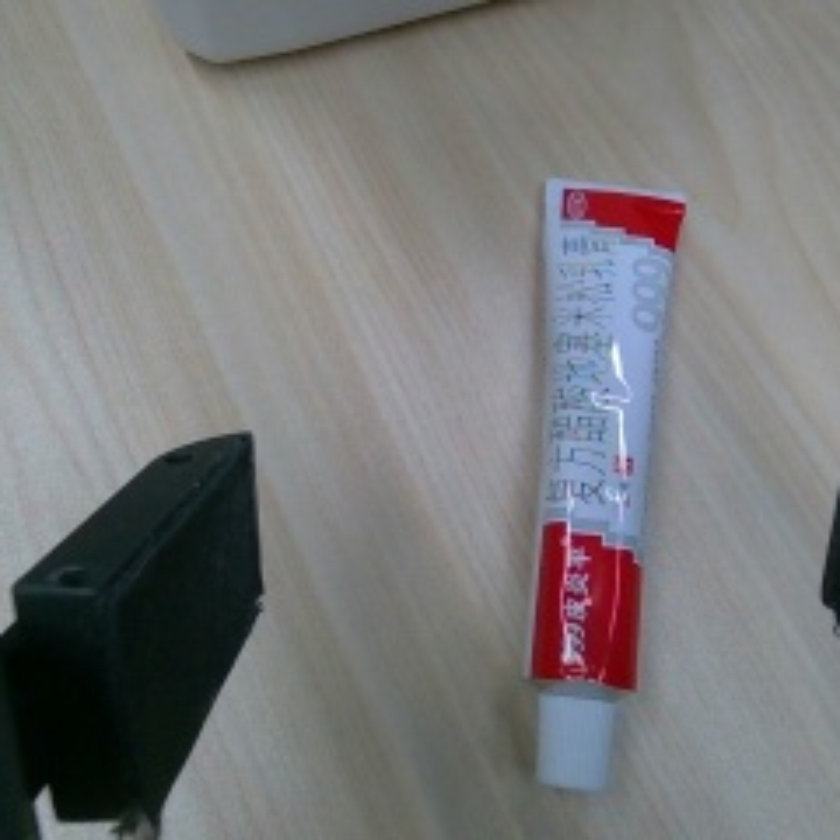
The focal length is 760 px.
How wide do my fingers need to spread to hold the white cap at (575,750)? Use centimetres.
Approximately 1.3 cm.
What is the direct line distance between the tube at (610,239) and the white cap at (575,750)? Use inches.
Approximately 4.2 in.
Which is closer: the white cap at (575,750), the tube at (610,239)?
The white cap.
